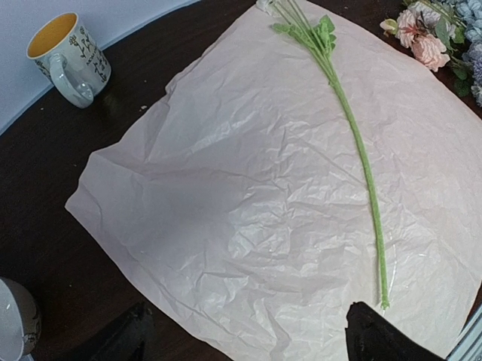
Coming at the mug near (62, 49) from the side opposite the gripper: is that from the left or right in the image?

left

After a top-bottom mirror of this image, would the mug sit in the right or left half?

left

